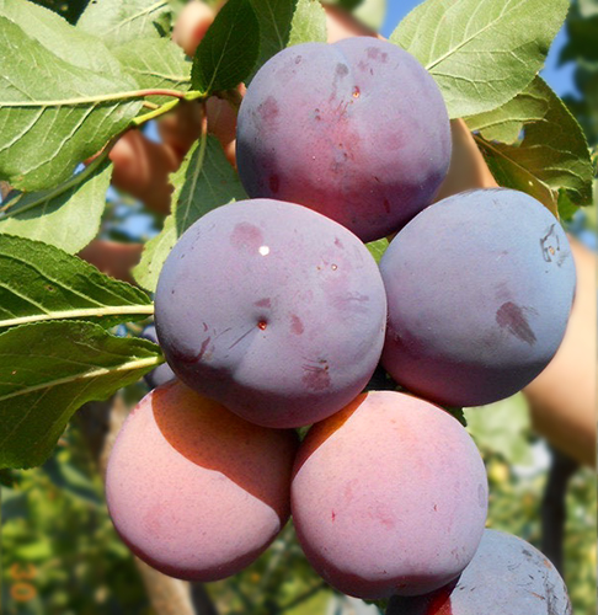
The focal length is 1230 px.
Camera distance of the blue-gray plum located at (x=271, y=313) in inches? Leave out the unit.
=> 10.6
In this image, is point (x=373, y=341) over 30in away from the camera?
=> no
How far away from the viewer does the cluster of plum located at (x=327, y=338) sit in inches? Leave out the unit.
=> 10.7
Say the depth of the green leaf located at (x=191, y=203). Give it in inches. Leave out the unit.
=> 13.0
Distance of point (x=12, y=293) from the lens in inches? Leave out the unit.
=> 11.3
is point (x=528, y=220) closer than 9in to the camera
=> no
